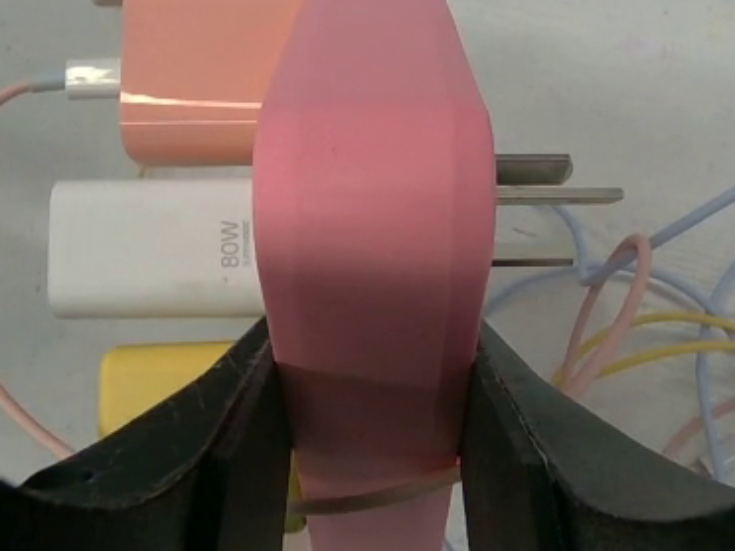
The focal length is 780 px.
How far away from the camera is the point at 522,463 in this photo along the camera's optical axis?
77 millimetres

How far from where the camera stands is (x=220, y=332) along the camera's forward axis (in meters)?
0.342

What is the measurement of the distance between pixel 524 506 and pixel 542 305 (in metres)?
0.224

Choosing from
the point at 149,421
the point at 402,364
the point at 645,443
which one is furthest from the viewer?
the point at 645,443

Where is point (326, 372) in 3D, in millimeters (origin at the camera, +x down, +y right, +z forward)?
(14, -6, 117)

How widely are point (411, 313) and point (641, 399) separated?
0.623ft

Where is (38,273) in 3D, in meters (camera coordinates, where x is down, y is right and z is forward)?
(-0.001, -0.164, 0.391)

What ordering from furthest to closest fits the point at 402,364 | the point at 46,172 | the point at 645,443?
the point at 46,172
the point at 645,443
the point at 402,364

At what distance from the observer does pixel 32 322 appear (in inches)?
15.21

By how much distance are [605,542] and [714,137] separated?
0.264 m

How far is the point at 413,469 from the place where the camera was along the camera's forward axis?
13.8cm

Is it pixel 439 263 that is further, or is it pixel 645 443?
pixel 645 443

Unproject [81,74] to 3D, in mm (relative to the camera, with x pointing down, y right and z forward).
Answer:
(-45, -64, 173)

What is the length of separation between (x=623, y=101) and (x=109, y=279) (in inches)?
8.27

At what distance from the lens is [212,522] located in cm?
7.7

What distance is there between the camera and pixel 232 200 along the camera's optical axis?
0.164m

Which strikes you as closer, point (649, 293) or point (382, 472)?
point (382, 472)

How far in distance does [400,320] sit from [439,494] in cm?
5.2

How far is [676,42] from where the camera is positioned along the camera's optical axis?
11.37 inches

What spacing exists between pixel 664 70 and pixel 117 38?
27.3 cm

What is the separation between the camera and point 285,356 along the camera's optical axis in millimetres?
114

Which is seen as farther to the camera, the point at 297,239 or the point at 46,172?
the point at 46,172

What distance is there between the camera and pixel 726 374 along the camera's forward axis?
26.1 cm
